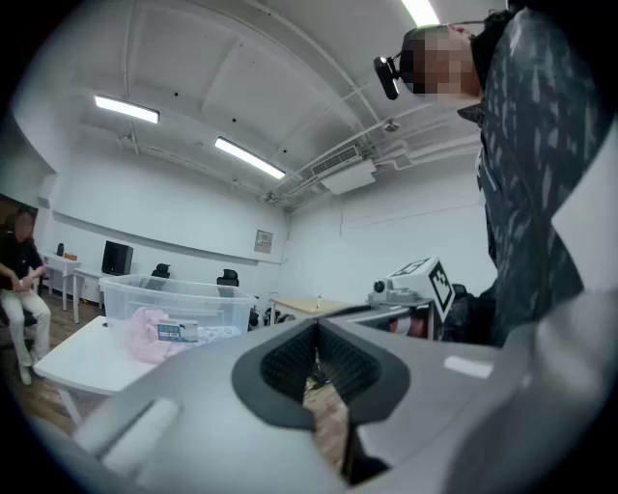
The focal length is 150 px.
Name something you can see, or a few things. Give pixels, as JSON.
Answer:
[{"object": "basket", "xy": [126, 288]}]

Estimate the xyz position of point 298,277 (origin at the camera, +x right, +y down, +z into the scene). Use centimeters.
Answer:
(-31.7, 73.3, 335.7)

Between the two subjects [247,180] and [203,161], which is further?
[247,180]

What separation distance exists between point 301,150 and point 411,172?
6.750 feet

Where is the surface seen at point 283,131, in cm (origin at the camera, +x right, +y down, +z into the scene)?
(-49.6, -196.6, 209.1)

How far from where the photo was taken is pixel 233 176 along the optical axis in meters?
2.705

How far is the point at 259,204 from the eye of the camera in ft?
11.808

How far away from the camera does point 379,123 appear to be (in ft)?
4.428

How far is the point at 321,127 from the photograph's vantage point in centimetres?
198.4

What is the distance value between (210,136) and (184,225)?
69.55 inches

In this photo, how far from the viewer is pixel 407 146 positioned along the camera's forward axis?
5.371 ft

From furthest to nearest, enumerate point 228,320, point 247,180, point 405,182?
1. point 247,180
2. point 405,182
3. point 228,320

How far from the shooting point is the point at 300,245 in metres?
3.576

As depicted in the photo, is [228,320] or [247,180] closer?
[228,320]

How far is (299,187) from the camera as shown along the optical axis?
10.327ft

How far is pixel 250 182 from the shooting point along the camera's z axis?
2.990 meters

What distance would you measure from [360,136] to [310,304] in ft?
8.961

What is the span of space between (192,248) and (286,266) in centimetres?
223.2
